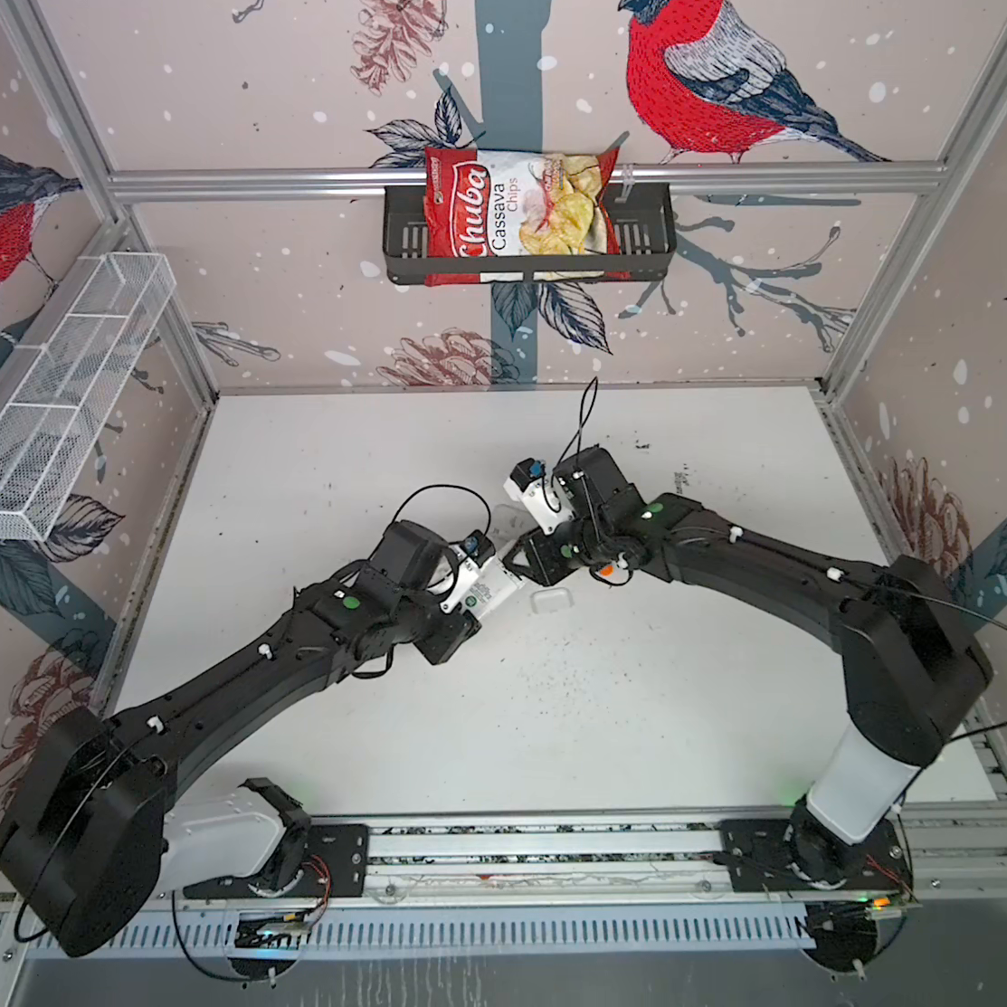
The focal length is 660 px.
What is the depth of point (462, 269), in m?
0.910
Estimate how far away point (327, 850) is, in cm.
74.6
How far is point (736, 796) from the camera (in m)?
0.795
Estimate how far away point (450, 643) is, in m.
0.735
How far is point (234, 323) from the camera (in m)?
1.174
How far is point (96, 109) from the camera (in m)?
0.887
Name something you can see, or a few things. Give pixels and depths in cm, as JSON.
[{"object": "black wire basket", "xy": [647, 229], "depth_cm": 96.0}, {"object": "red cassava chips bag", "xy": [481, 204], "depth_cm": 88.5}]
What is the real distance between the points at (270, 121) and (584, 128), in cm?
44.0
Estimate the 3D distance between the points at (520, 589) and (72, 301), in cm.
68.4
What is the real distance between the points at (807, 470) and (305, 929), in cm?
97.2
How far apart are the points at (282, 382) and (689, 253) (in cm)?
77.1
